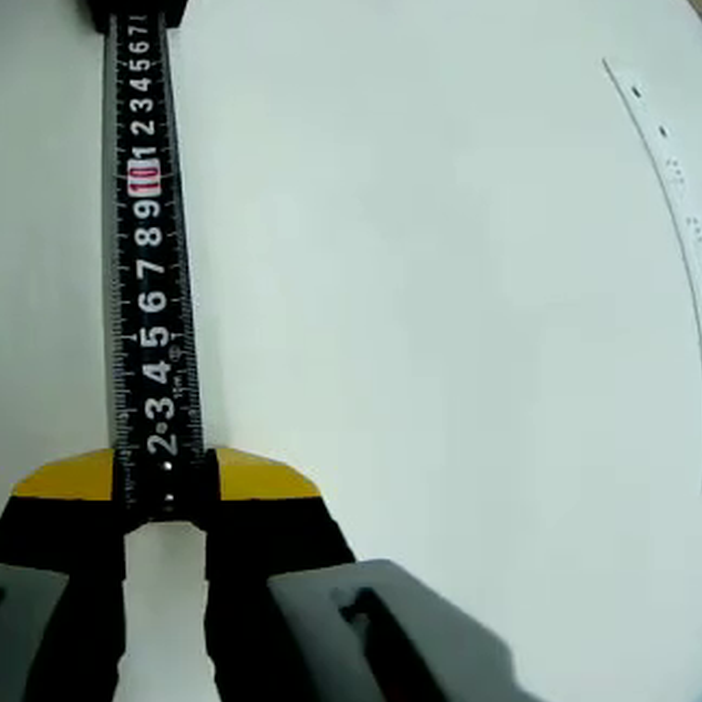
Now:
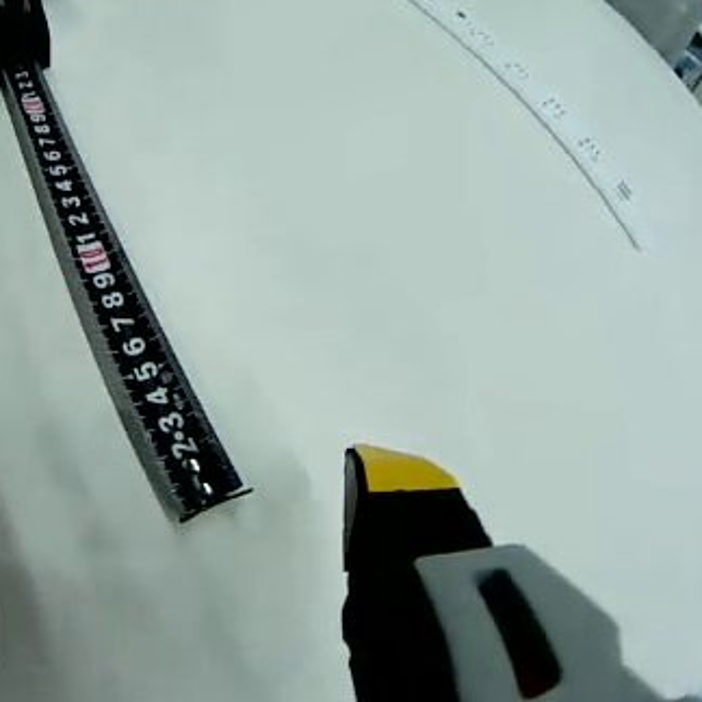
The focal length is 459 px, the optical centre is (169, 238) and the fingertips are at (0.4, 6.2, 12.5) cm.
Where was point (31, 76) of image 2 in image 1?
[149, 20]
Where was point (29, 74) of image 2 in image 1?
[147, 19]
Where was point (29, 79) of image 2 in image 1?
[145, 20]
